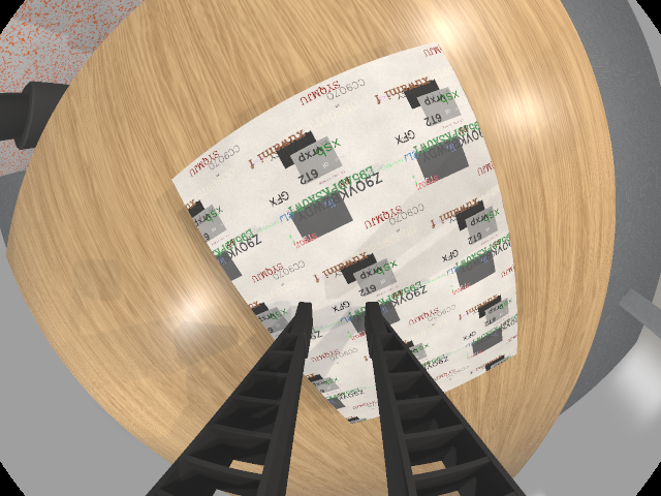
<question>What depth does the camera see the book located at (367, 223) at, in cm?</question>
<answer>12 cm</answer>
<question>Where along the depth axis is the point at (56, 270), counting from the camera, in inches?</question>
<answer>7 in</answer>
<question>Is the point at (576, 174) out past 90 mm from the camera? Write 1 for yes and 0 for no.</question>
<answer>1</answer>
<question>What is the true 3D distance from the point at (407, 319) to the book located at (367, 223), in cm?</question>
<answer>7 cm</answer>
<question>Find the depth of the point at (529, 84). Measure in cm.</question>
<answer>11 cm</answer>
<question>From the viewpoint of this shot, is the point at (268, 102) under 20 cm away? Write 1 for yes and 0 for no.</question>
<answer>1</answer>
